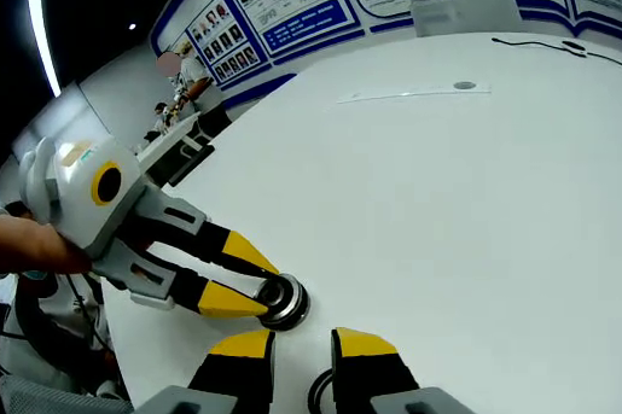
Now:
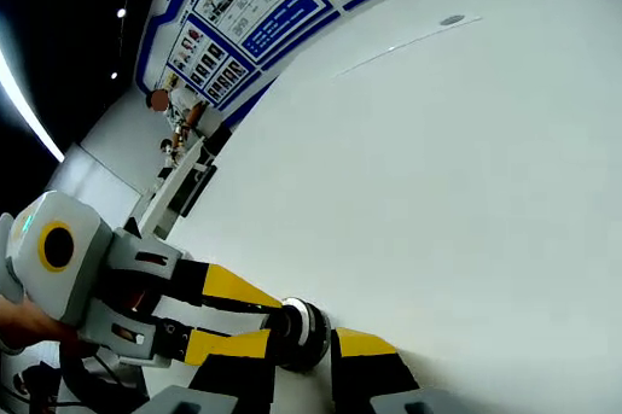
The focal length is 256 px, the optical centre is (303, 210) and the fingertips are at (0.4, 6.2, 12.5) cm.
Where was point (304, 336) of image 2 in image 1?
[292, 304]
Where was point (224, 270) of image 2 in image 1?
[241, 237]
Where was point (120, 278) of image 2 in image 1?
[145, 225]
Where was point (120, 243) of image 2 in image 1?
[150, 195]
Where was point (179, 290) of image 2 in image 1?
[197, 246]
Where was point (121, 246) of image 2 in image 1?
[151, 199]
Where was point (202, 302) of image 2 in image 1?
[213, 260]
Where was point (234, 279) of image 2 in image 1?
[249, 246]
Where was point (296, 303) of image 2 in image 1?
[290, 279]
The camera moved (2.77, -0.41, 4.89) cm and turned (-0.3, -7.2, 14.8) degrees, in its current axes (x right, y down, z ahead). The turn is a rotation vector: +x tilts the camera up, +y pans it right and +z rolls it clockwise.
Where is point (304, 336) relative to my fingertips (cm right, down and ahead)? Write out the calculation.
Same point in image 1: (292, 304)
Lens distortion: small
Without the rotation = (292, 304) rotated by (0.3, 7.2, -14.8) degrees = (348, 299)
Parallax in x = 348 - 304 = 44 px
Pixels from centre = 348 - 303 = 45 px
Depth = (focal length * move right - pixels from centre * move ahead) / parallax = (256 * 2.77 - 45 * 4.89) / 44 = (709.12 - 220.05) / 44 = 489.07 / 44 = 11.1 cm
Right of the camera ~ 0.1 cm
Down from the camera ~ 6.0 cm
From the fingertips = (right, down, depth) - fingertips = (0.1, 6.0, 11.1) - (0.4, 6.2, 12.5) = (-0.3, -0.2, -1.4) cm
Between the fingers? yes
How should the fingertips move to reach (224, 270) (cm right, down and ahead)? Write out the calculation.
Same point in image 1: (241, 237)
Lens distortion: small
Without the rotation = (241, 237) rotated by (0.3, 7.2, -14.8) degrees = (282, 246)
Parallax in x = 282 - 224 = 58 px
Pixels from centre = 282 - 303 = -21 px
Depth = (focal length * move right - pixels from centre * move ahead) / parallax = (256 * 2.77 - (-21) * 4.89) / 58 = (709.12 - (-102.69)) / 58 = 811.81 / 58 = 14.0 cm
Right of the camera ~ -4.6 cm
Down from the camera ~ 3.5 cm
From the fingertips = (right, down, depth) - fingertips = (-4.6, 3.5, 14.0) - (0.4, 6.2, 12.5) = (-5.0, -2.7, 1.5) cm
Between the fingers? no
